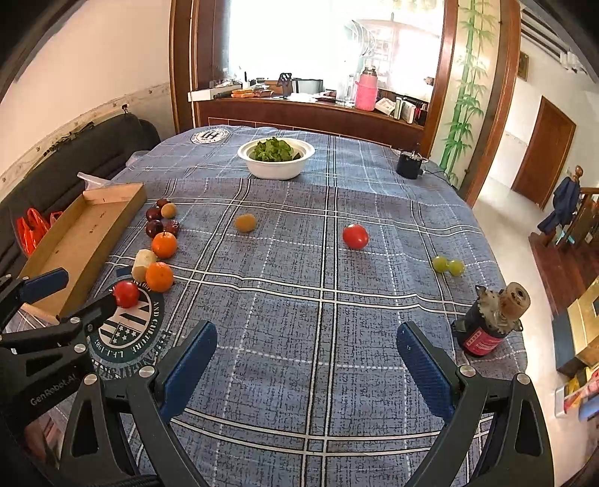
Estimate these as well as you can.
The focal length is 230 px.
The camera's distance to the spot at <470, 126> comes out to 64cm.
The camera's distance to the spot at <479, 137> comes out to 63cm.
The camera's distance to the spot at <419, 313> comes out to 23cm.
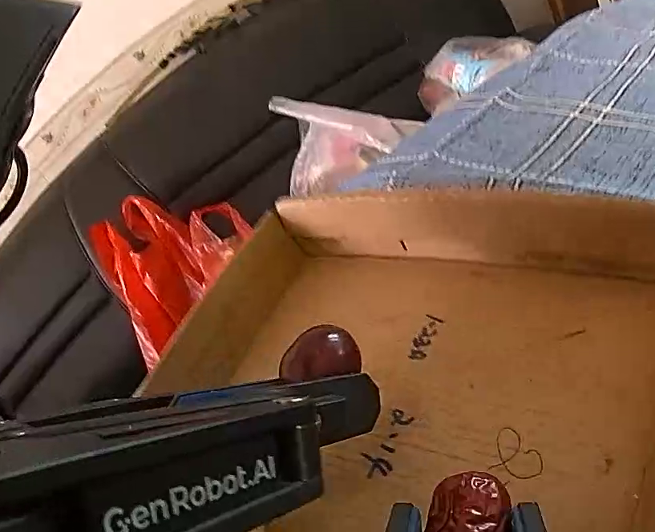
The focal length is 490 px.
The camera's distance to the spot at <388, 113> comes out to 98cm.
The camera's distance to the spot at <216, 231> comes out to 79cm.
The camera's distance to the spot at <103, 72> comes out to 108cm.
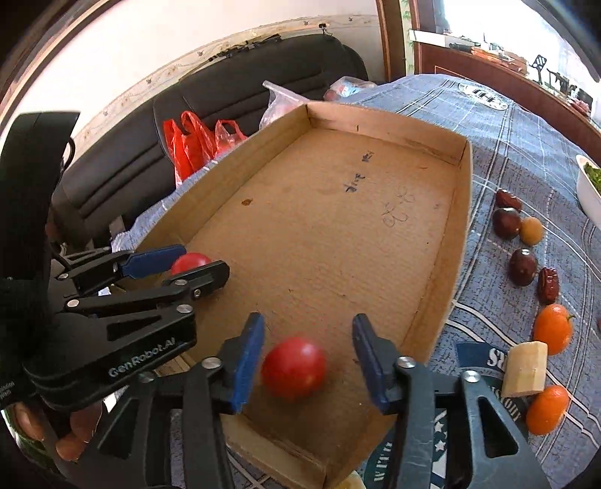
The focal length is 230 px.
The camera's distance to the spot at <248, 111> comes out to 83cm.
The camera's distance to the spot at <291, 158> comes out to 23cm.
The camera's distance to the spot at <394, 108> comes out to 28cm.
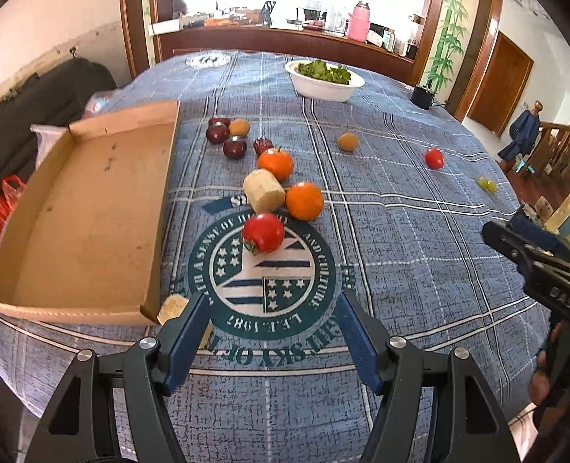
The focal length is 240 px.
The camera's distance to the spot at <141, 336> comes out to 13cm.
The camera's distance to the spot at <267, 77> comes out to 44cm.
The camera's distance to the spot at <373, 126> comes out to 35cm.
